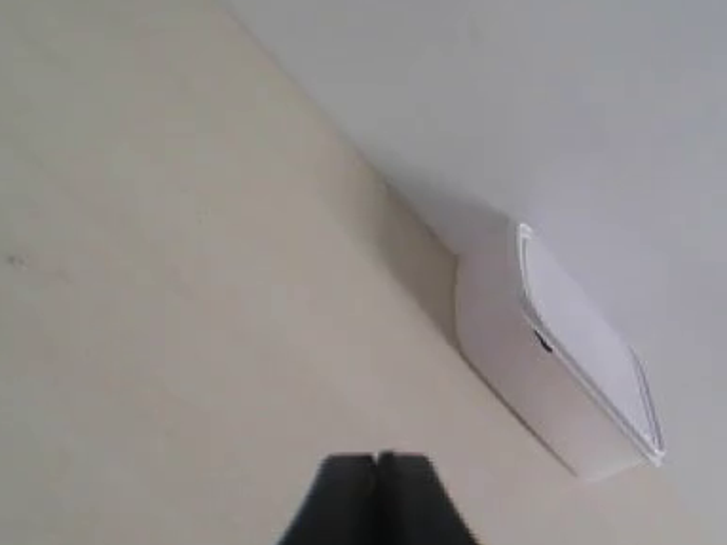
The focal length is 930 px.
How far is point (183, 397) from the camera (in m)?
0.39
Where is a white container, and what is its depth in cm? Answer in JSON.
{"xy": [536, 335], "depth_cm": 62.8}
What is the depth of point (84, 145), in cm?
43.2
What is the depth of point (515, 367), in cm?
64.7
